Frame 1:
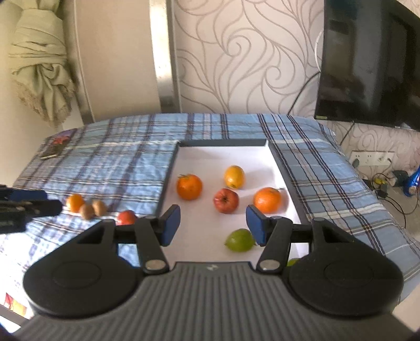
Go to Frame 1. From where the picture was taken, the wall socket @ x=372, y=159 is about 28.4 inches away.
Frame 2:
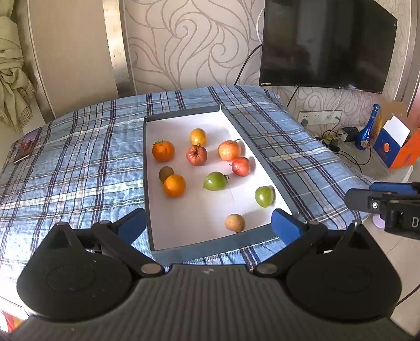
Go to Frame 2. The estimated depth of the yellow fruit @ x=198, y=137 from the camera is 13.7 inches.
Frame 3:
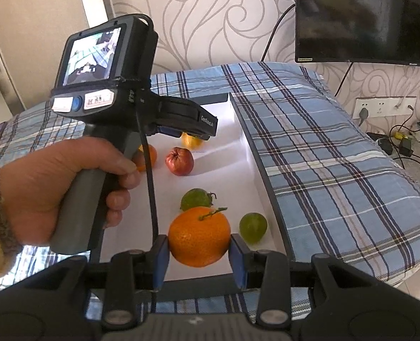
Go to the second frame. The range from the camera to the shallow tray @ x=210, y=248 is 7.7 inches.
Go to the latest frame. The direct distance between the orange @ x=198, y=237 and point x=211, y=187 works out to 7.4 inches.
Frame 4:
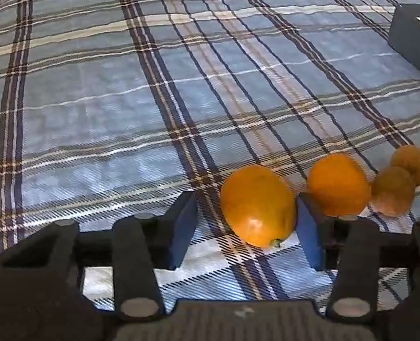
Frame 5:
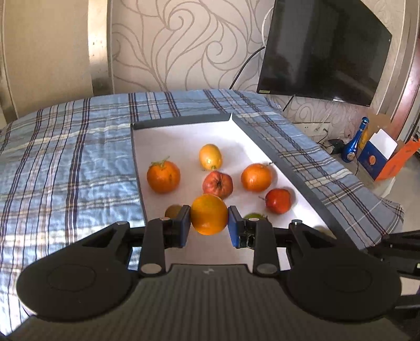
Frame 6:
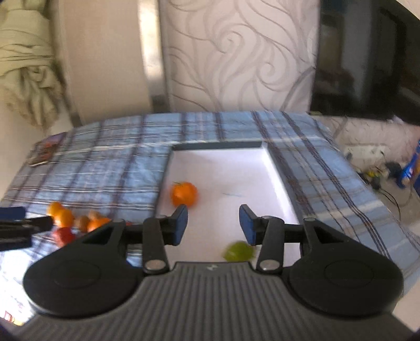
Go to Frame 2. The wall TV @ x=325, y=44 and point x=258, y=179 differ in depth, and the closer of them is point x=258, y=179.
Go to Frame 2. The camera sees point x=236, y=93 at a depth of 21.6 inches.
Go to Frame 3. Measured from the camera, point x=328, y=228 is 9.9 inches away.
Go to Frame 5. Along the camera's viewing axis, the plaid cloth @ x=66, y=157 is 9.9 inches out.
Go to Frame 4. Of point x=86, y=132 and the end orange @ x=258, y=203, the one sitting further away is point x=86, y=132.
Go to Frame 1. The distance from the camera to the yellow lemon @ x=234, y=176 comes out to 11.2 inches.
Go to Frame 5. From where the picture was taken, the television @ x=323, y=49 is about 21.5 inches away.
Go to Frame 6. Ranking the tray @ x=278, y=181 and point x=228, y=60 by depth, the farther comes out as point x=228, y=60.
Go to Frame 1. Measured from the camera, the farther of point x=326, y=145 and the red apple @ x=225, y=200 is point x=326, y=145.
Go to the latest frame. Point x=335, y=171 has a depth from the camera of 12.7 inches.
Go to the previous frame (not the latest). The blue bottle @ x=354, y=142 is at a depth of 36.4 inches.
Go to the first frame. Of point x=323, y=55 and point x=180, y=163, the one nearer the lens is point x=180, y=163.
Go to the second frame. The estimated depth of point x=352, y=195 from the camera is 5.5 inches.
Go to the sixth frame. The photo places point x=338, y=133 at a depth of 27.3 inches.
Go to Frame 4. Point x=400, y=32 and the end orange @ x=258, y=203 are 9.4 inches apart.
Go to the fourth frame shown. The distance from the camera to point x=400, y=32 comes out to 10.7 inches.
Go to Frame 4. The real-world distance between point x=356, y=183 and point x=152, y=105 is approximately 5.1 inches.
